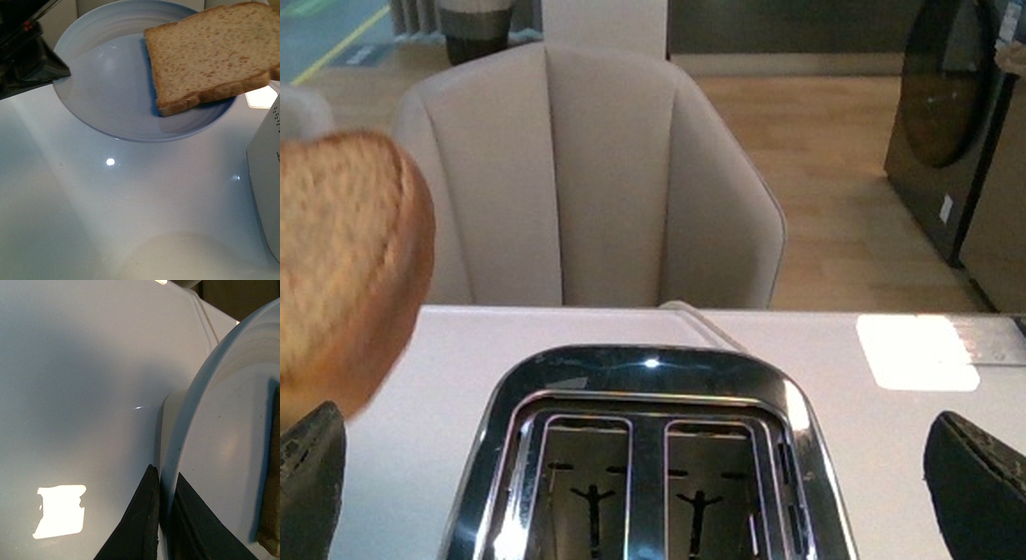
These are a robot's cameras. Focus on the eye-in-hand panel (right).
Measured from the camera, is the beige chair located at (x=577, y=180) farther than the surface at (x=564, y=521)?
Yes.

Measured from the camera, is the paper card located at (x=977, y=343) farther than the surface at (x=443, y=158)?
No.

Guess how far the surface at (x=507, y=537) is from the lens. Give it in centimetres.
26.0cm.

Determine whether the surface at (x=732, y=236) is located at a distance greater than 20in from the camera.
Yes.

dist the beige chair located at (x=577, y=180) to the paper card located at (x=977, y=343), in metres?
0.470m.

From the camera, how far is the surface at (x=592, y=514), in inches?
13.4in.

